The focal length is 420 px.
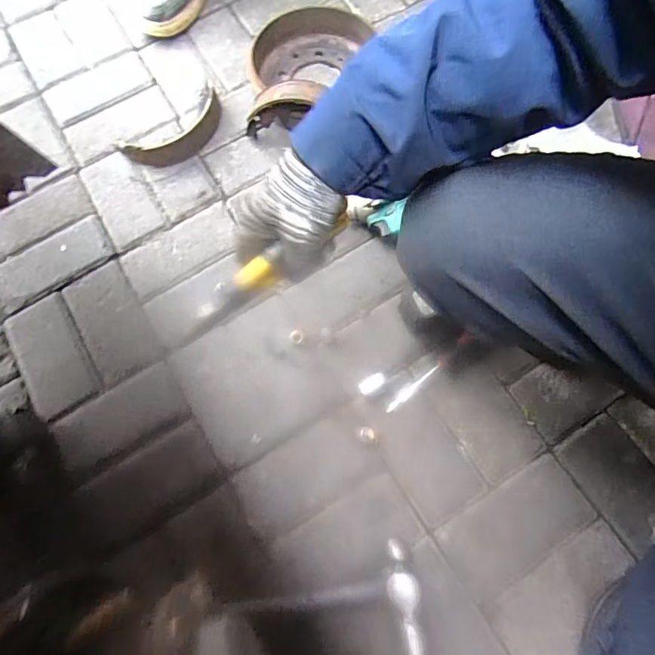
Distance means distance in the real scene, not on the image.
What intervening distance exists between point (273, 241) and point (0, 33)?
0.973 meters

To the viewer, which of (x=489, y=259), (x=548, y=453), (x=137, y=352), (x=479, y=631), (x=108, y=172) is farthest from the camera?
(x=108, y=172)

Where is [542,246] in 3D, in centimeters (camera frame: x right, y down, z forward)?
(16.0, -6.0, 31.4)

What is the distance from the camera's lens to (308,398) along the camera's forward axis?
62.1cm

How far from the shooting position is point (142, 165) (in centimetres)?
76.2

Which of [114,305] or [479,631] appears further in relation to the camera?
[114,305]

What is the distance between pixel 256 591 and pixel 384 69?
0.567 m

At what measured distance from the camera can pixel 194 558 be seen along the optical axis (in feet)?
1.740

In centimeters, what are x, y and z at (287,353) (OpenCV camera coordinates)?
(-5.9, 3.9, 63.5)

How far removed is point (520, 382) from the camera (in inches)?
24.09

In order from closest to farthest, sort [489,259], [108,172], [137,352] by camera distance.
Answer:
1. [489,259]
2. [137,352]
3. [108,172]

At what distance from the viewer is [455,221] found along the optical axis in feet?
1.078

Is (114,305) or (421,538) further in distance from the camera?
(114,305)

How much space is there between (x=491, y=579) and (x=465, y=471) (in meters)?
0.130

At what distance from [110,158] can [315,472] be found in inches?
25.83

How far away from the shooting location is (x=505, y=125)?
295 mm

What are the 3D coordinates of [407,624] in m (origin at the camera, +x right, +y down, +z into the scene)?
(0.093, 0.342, 0.488)

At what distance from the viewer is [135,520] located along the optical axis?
1.831 feet

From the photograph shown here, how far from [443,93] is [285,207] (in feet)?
0.439

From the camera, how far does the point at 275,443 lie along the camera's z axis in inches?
23.54

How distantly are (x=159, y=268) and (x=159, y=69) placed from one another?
0.429 metres

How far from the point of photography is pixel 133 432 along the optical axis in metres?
0.599

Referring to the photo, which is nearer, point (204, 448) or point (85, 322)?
point (204, 448)
